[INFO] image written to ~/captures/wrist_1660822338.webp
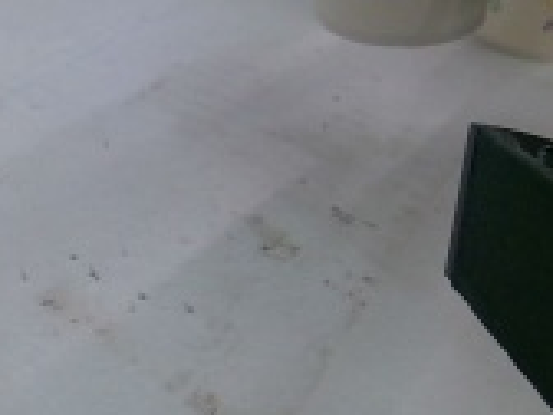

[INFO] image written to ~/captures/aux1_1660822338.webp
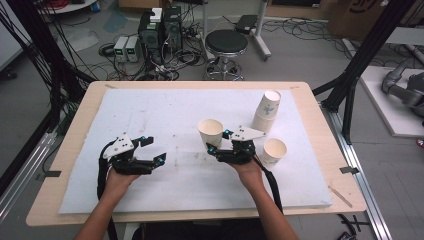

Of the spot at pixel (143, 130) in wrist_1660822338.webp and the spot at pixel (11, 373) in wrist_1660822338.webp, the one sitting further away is the spot at pixel (143, 130) in wrist_1660822338.webp.
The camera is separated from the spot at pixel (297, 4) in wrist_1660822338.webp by 16 in.
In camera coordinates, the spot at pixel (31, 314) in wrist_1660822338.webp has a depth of 8 in.
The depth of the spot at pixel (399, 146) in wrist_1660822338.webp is 12 in.
